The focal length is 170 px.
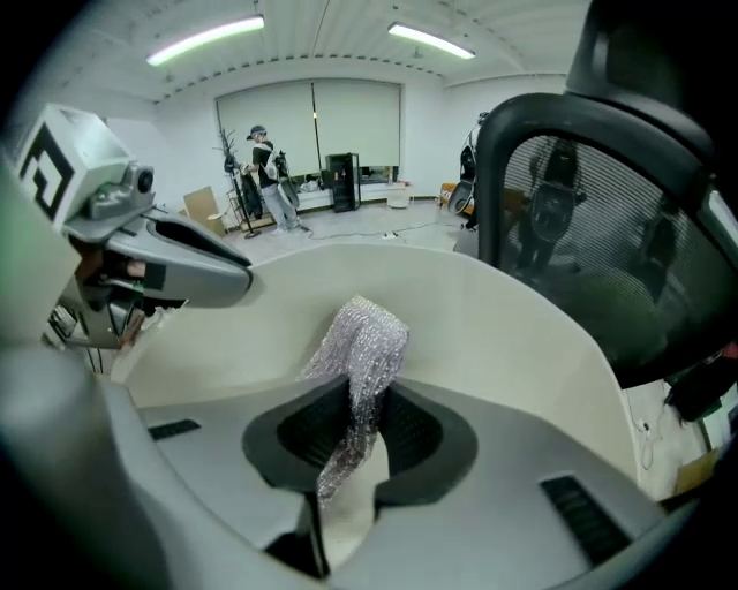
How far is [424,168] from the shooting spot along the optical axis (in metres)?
3.286

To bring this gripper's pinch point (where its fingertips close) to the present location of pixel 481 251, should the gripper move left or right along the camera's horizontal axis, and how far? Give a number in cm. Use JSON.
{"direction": "right", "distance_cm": 17.2}

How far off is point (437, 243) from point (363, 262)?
84.63 inches

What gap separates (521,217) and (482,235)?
5.9 cm

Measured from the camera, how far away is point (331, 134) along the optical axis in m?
2.591

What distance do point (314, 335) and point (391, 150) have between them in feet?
13.851

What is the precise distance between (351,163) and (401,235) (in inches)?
67.89

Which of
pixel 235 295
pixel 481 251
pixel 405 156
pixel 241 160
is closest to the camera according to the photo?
pixel 235 295

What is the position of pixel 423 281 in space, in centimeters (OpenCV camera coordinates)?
(5.0, -0.8, 14.8)

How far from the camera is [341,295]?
163 mm

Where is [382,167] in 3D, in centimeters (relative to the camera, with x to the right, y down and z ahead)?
(33.3, -265.8, 329.2)

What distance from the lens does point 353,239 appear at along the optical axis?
2.237 m

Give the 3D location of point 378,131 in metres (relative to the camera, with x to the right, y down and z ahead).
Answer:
(0.240, -3.183, 2.764)

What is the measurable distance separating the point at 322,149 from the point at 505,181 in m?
3.799

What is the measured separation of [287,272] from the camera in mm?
144

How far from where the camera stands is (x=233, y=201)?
2574 mm

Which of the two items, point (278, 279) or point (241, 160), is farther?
point (241, 160)

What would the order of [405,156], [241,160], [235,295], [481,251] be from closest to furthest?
[235,295], [481,251], [241,160], [405,156]

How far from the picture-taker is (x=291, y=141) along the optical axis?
245.8 cm

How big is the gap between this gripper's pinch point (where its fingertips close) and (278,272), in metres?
0.103

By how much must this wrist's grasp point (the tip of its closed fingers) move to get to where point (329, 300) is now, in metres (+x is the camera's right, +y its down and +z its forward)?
(-0.029, -0.044, 0.056)

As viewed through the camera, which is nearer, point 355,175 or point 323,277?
point 323,277

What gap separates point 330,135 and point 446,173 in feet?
8.771

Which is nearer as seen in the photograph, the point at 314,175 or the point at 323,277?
the point at 323,277

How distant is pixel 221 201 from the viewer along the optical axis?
2.531 meters

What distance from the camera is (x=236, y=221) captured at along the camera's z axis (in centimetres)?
285.3
